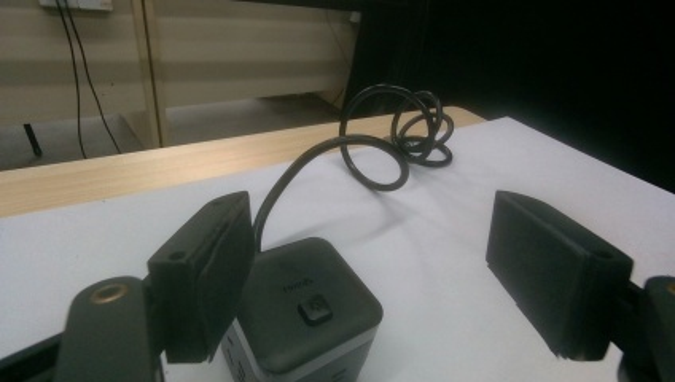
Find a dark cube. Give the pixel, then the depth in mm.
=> [308, 314], 140 millimeters
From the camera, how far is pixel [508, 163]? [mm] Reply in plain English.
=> Pixel [508, 163] is at a depth of 438 millimeters.
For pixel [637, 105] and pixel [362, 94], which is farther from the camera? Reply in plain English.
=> Of the two, pixel [637, 105] and pixel [362, 94], the farther is pixel [637, 105].
